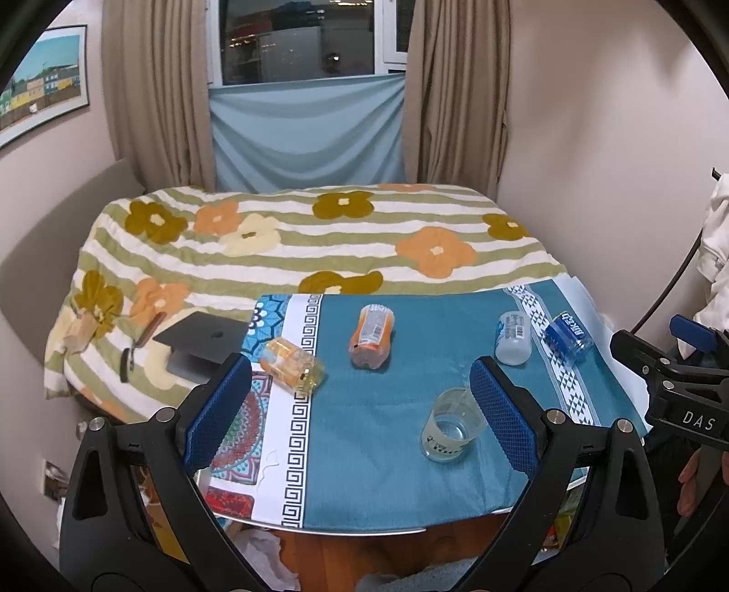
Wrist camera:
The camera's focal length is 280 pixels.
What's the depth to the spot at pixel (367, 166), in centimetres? 157.7
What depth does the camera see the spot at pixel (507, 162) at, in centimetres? 131.2
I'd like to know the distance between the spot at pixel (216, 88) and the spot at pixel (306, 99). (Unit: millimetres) 525
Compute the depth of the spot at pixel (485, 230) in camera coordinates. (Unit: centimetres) 107.4
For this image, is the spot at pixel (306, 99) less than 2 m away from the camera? Yes.
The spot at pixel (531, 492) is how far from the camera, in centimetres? 4.1
